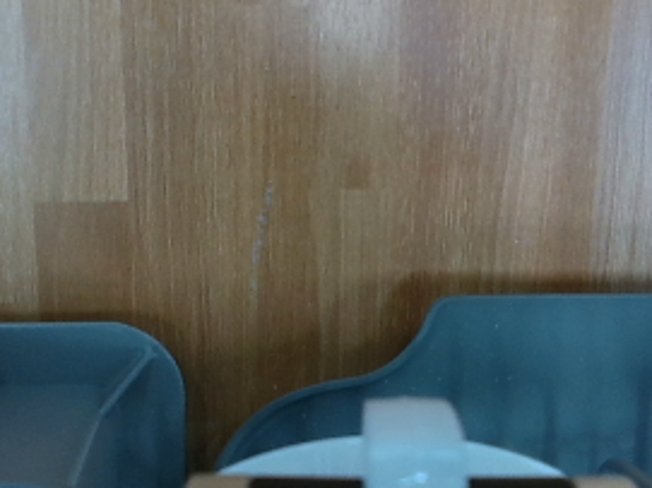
Estimate the distance between the camera and the spot at pixel 224,171.
(A) 8.8in
(B) 13.0in
(C) 19.1in
A
In this picture, how far from the camera is the spot at pixel 354,241?
(A) 9.2in
(B) 4.4in
A
The spot at pixel 559,330 — depth?
(A) 8.7in
(B) 6.0in
A
I'd like to know the distance between the spot at pixel 354,241 and the spot at pixel 318,352.
(A) 0.6in
(B) 1.0in
(C) 1.5in
(D) 0.4in
C
